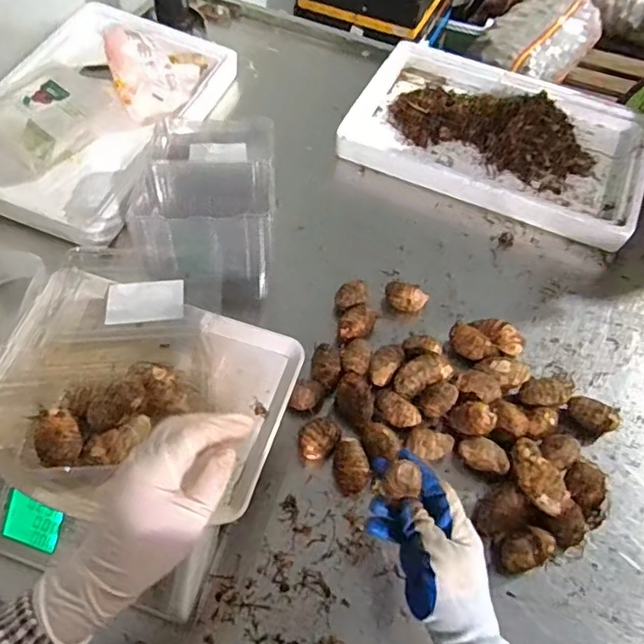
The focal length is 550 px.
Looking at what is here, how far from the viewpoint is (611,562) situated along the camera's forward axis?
2.026ft

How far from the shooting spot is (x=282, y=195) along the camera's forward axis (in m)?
0.86

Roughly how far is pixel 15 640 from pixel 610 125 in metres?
1.08

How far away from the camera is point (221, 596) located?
55.8 centimetres

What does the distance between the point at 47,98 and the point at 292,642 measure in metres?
0.81

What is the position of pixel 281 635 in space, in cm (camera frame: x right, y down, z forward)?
(-4.1, 31.3, 54.6)

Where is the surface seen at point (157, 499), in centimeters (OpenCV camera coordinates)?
(-10.1, 10.8, 33.1)

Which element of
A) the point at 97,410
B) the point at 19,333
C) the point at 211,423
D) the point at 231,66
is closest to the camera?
the point at 211,423

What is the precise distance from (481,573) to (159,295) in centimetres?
40.5

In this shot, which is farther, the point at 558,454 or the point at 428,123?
the point at 428,123

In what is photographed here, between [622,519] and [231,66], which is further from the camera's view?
[231,66]

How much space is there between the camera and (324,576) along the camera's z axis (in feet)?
1.90

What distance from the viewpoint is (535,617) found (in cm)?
58.0

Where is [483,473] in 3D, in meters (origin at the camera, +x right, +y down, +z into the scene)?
(0.191, 0.181, 0.659)

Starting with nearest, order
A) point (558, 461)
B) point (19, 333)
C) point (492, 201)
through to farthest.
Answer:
1. point (19, 333)
2. point (558, 461)
3. point (492, 201)

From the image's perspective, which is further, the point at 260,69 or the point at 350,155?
the point at 260,69

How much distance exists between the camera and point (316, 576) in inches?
22.77

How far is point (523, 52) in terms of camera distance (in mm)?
1956

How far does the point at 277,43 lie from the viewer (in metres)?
1.09

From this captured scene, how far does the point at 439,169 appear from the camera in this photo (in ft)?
2.85

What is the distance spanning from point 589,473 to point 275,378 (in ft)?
1.21

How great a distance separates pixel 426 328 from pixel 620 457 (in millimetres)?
282

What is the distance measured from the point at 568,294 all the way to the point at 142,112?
0.72 meters
